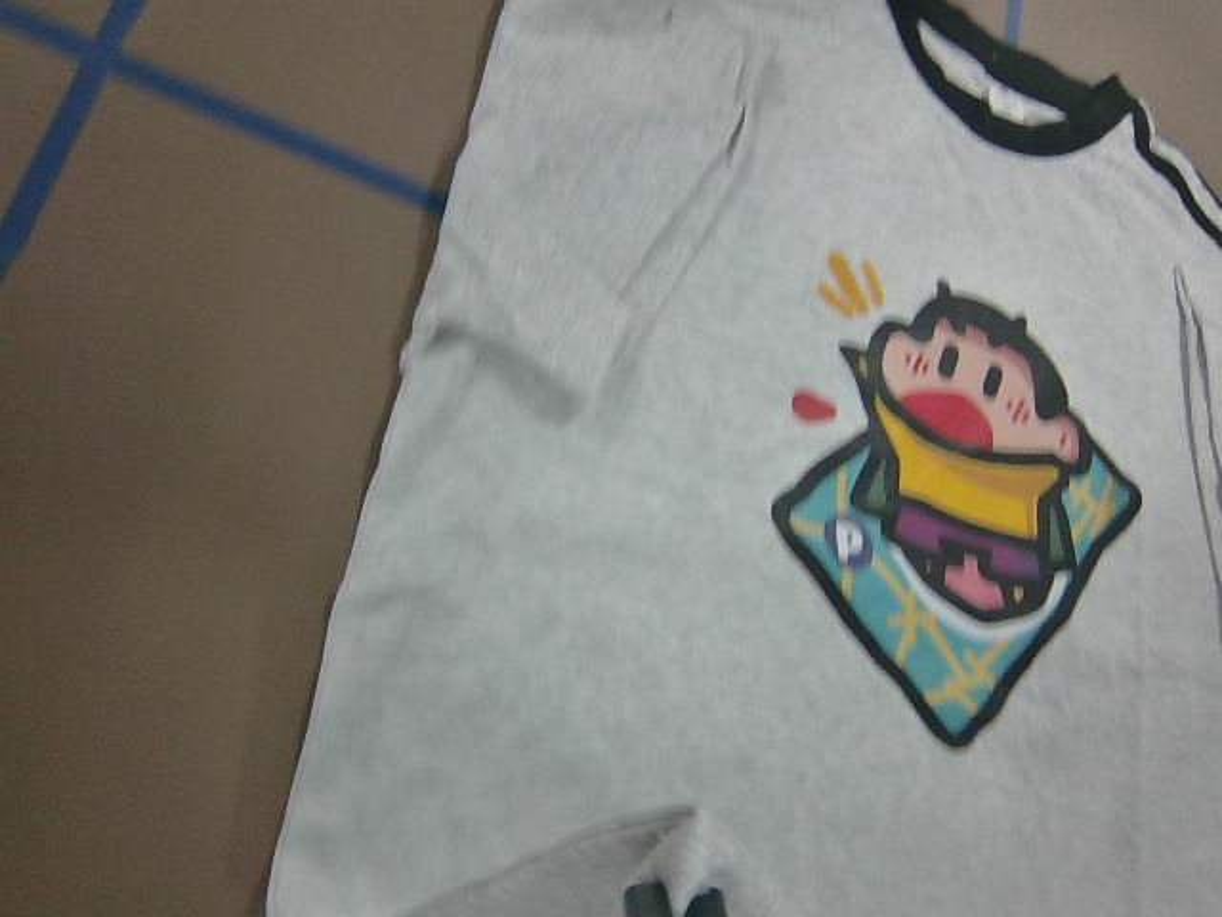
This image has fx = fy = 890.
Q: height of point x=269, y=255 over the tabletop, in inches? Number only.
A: 0
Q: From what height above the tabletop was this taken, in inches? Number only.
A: 13
